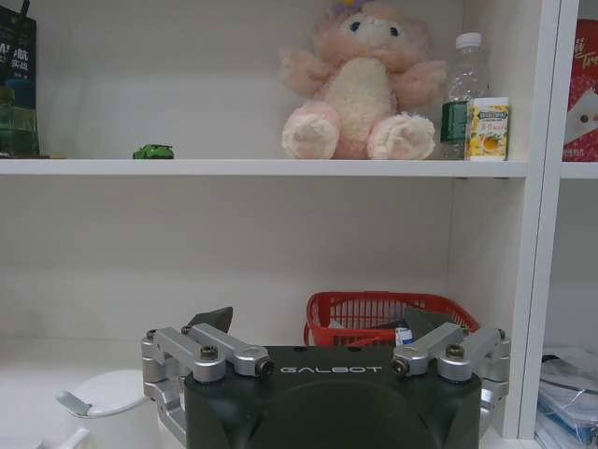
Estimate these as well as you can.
Question: Where along the depth axis is the spot at (266, 267), counting from the camera in cm? Leave out the unit.
Answer: 70.0

Question: How far is the spot at (219, 65) from where the picture was taken in cm? Leave out the unit.
Answer: 65.5

Question: How far from the camera would you say the spot at (132, 231) is in cm? Leave out the unit.
Answer: 70.8

Question: i need the depth for the spot at (520, 332)
Answer in cm. Leave out the unit.
Answer: 44.7

Question: At what distance from the camera does the spot at (245, 143) appear in cm? Leave out the unit.
Answer: 67.0

Question: For this image, determine the depth of the spot at (31, 36). Answer in cm. Leave out the unit.
Answer: 65.7

Question: How far does the camera sit from the spot at (198, 84) in cm? Leave out the unit.
Answer: 66.2

